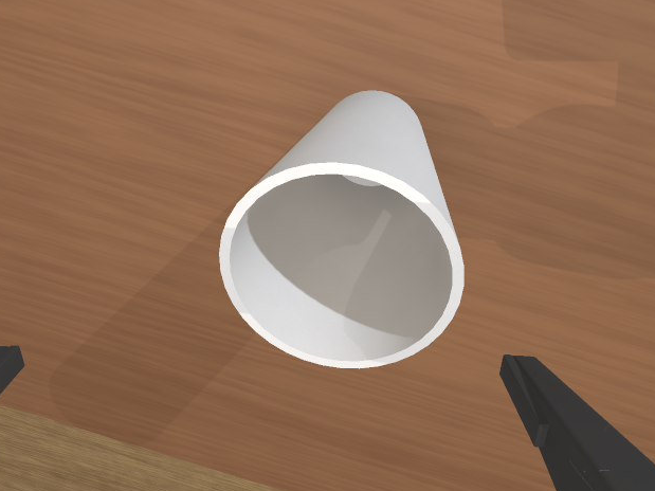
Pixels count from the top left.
- How far apart are the cup near <347, 241> and pixel <580, 306> in real space, point to point?
- ~140 mm.
- How far back from the lens is the cup near <347, 241>?
- ~202 mm.
- In this picture, how far from the camera is pixel <580, 306>?
- ~259 mm.
- Distance from pixel <613, 256> to pixel <541, 356>?
- ~71 mm.
- I want to know how far pixel <613, 256> is from the camera.
- ~242 mm.
- Please compute the straight-line distance between pixel <301, 259> and pixel <564, 206>.
- ~133 mm.
- is pixel <541, 356> nearer to camera compared to pixel <564, 206>
Write 1 for yes and 0 for no.
- 0
- Pixel <86, 128> closer than pixel <301, 259>? Write 1 for yes and 0 for no.
- 0
